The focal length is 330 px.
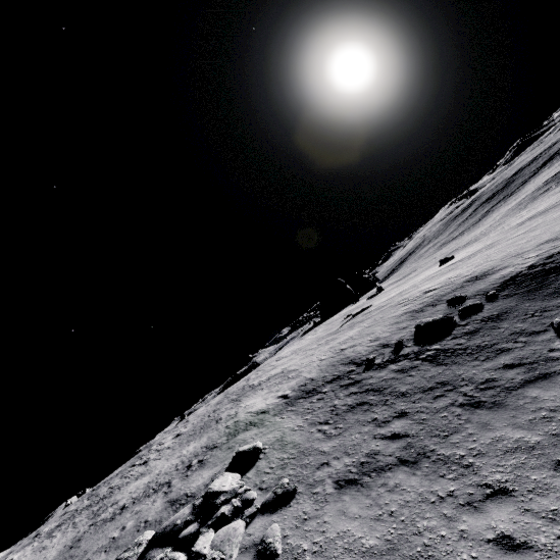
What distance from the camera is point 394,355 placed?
15.2 meters

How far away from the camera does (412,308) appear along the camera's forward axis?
795 inches

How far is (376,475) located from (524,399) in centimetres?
432

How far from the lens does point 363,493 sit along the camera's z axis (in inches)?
313

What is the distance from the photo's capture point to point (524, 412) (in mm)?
7669

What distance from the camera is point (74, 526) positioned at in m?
18.6

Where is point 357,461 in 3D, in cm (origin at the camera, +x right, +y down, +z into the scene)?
(226, 527, 924)

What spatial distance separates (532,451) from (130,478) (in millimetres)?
23842

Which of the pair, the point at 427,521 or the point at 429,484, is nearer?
the point at 427,521

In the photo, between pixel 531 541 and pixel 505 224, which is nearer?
pixel 531 541

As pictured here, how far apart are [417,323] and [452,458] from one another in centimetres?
963

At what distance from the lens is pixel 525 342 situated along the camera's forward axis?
10.4 metres

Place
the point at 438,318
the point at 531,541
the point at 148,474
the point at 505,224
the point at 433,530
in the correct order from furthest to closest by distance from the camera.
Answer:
the point at 505,224 > the point at 148,474 > the point at 438,318 > the point at 433,530 > the point at 531,541

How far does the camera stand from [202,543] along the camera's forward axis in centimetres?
855

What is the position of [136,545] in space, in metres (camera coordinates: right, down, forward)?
(-4.31, 8.03, 9.98)

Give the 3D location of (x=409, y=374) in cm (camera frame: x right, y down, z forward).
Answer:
(511, 376, 1250)

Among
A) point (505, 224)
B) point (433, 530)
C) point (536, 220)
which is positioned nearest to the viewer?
point (433, 530)

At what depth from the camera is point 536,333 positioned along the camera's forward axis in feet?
34.7

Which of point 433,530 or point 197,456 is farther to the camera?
point 197,456

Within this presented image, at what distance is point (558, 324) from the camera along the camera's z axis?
10037 mm

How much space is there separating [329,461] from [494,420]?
4789 mm

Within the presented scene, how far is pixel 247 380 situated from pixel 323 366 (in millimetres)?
16583

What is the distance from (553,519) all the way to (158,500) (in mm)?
13918
